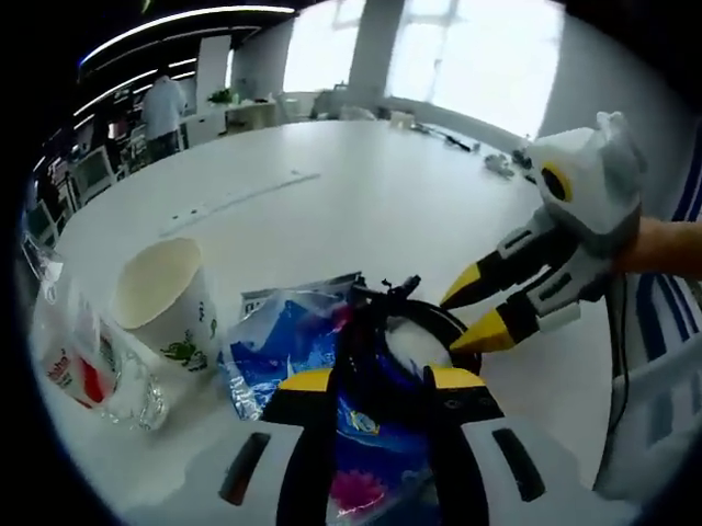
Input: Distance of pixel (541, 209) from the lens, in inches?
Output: 6.0
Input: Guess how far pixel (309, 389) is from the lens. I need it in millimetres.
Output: 82
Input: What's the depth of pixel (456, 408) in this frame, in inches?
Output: 2.8
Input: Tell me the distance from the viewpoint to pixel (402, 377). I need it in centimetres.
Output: 14.1
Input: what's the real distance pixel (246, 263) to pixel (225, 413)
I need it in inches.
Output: 5.9
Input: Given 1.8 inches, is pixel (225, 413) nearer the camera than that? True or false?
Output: false
